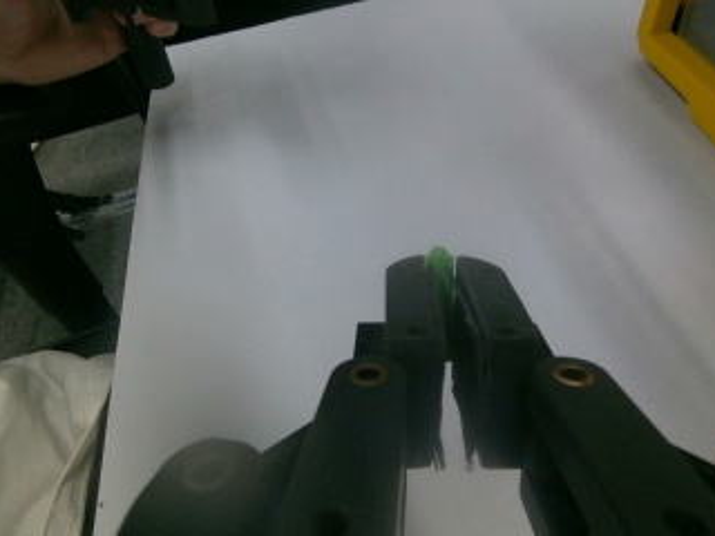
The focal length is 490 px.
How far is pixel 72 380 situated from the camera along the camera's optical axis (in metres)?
0.394

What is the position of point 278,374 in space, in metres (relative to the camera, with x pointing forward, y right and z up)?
(0.246, -0.039, -0.053)

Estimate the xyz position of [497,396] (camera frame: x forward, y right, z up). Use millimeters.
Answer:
(77, 23, -21)

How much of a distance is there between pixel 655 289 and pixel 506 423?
198 millimetres

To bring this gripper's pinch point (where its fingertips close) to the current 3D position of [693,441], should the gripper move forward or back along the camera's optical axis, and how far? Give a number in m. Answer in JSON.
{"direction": "forward", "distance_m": 0.077}

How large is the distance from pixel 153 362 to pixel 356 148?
185 millimetres

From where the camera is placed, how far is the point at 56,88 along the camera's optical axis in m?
0.371

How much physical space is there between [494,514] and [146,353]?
193mm

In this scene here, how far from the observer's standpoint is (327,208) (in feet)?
1.007

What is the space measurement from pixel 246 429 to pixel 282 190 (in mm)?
157

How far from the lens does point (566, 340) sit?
22.5cm

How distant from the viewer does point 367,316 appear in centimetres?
25.5

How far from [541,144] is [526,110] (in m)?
0.036

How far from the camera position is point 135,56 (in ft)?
1.164

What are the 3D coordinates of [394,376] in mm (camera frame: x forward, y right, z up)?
(72, 6, -16)

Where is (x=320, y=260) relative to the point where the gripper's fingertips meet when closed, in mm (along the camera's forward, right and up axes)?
(173, -39, 13)

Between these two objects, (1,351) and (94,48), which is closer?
(94,48)

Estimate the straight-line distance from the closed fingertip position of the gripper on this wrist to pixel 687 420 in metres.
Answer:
0.157

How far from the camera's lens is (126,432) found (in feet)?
0.799

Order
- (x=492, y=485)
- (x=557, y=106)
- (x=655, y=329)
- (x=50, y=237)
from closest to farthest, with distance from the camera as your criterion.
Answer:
(x=492, y=485) → (x=655, y=329) → (x=557, y=106) → (x=50, y=237)

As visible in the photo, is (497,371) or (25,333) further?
(25,333)

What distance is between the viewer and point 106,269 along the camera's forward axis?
50.76 inches

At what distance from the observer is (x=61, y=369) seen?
1.338 ft

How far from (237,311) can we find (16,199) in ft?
0.923

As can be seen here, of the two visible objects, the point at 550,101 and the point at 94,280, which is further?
the point at 94,280

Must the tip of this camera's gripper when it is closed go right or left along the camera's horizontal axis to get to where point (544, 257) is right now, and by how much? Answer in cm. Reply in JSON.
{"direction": "right", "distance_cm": 8.3}

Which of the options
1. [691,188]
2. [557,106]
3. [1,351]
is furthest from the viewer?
[1,351]
